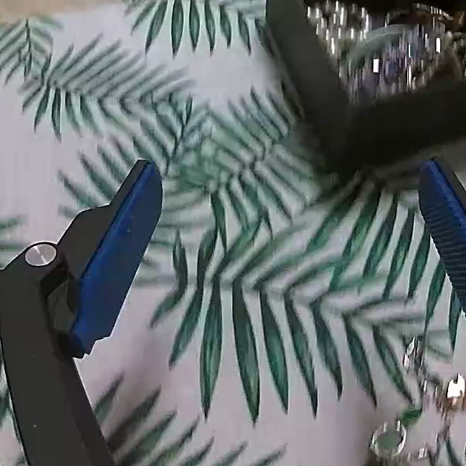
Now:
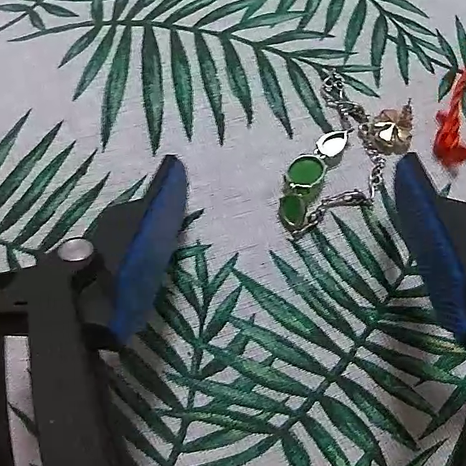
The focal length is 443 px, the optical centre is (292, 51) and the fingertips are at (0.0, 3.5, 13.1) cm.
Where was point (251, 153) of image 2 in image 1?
[341, 422]
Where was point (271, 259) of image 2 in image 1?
out of view
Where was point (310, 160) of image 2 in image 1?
[392, 433]
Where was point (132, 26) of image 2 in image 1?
[220, 289]
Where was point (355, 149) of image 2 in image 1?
[429, 413]
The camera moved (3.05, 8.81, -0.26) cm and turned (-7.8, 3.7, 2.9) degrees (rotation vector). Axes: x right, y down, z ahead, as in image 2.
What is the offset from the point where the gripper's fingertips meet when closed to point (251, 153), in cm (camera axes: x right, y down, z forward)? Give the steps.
Match in image 1: (341, 422)
Lens distortion: too large to triangulate
Depth ≈ 14.6 cm
Right of the camera = (x - centre x) · depth / focal length = (251 - 292) · 14.6 / 443 = -1.4 cm
Down from the camera = (y - centre y) · depth / focal length = (153 - 51) · 14.6 / 443 = 3.4 cm
Offset = (right, down, depth) - fingertips = (-1.4, 3.4, 14.6) - (0.0, 3.5, 13.1) = (-1.4, -0.1, 1.5) cm
If I closed now, would that point be between the fingertips? no
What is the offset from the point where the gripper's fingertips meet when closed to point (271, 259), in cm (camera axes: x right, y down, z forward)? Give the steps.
Match in image 1: out of view, so can't triangulate
Depth ≈ 12.2 cm
Right of the camera ≈ -0.6 cm
Down from the camera ≈ 6.2 cm
Offset = (right, down, depth) - fingertips = (-0.6, 6.2, 12.2) - (0.0, 3.5, 13.1) = (-0.6, 2.7, -0.9) cm
If I closed now, would that point be between the fingertips? no
